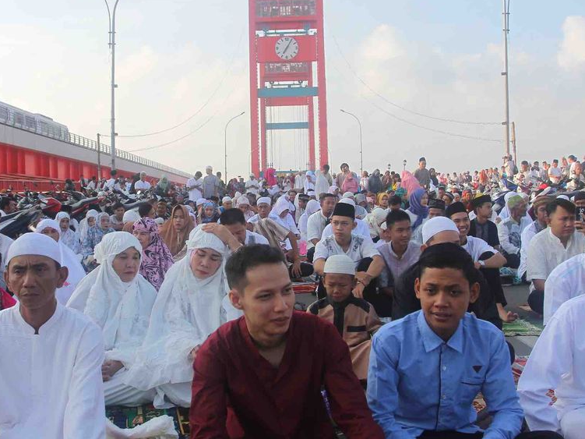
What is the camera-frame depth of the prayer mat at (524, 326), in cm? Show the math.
Edge pixels: (501, 328), (541, 327)
True size across the line of sight ~ 33.1 cm
Apparent size = sqrt((541 - 501)**2 + (328 - 327)**2) = 40 px
Focal length ~ 680 px
Depth = focal length * true size / apparent size = 680 * 33.1 / 40 = 562.7 cm
